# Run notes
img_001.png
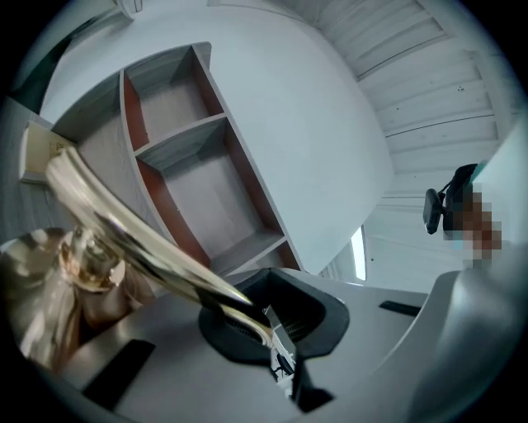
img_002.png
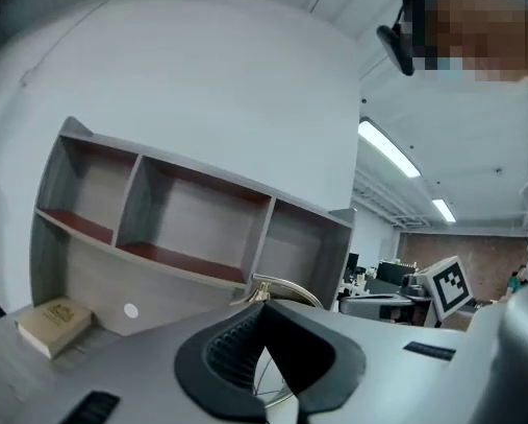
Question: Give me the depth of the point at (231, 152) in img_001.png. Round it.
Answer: 33cm

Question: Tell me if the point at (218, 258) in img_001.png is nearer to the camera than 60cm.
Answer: yes

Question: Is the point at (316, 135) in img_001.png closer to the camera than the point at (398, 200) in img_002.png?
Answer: yes

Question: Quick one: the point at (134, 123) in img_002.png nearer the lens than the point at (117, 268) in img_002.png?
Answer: no

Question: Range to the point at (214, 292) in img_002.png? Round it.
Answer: 43cm

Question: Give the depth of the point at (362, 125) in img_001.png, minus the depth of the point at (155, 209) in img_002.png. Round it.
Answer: 31cm

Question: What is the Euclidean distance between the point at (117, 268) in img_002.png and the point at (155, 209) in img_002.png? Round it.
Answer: 22cm

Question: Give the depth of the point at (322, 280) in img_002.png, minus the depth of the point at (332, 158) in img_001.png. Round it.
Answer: -9cm

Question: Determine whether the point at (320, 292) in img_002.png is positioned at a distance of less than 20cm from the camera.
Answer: no

